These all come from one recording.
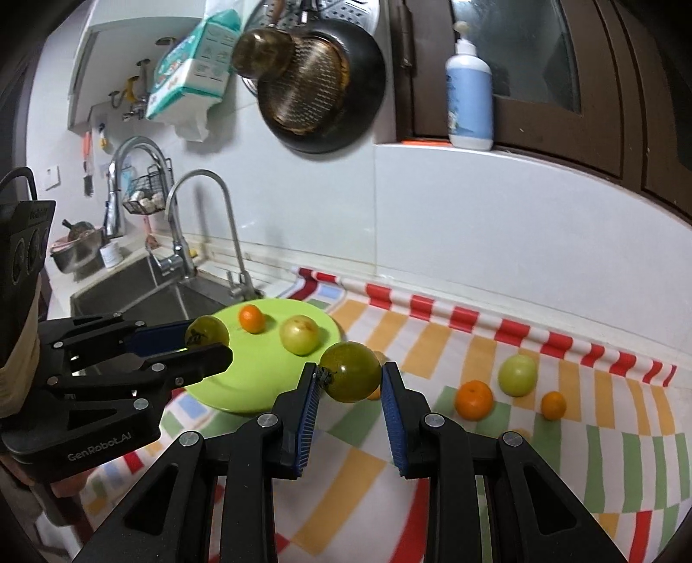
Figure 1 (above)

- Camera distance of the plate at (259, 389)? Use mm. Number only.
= 274
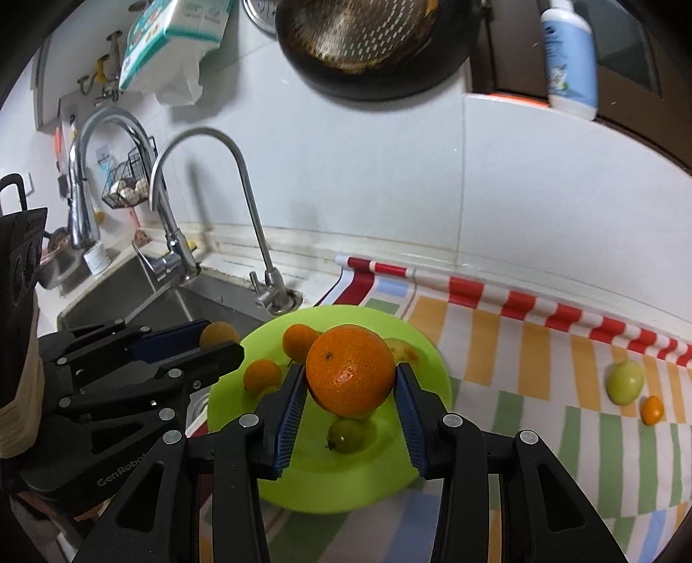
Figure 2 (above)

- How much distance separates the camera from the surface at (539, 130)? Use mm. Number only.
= 170
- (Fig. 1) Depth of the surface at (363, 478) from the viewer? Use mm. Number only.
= 195
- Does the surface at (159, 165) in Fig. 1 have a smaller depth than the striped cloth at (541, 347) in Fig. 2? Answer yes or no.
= no
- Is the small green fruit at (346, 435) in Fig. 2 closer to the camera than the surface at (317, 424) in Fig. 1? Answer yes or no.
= yes
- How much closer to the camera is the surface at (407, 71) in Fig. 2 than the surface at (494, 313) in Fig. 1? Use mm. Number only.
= 151
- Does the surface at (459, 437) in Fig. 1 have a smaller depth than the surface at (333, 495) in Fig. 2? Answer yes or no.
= yes
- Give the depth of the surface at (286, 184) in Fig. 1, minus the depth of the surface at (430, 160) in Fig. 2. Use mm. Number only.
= 180
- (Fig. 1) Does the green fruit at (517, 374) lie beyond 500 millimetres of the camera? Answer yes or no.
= no
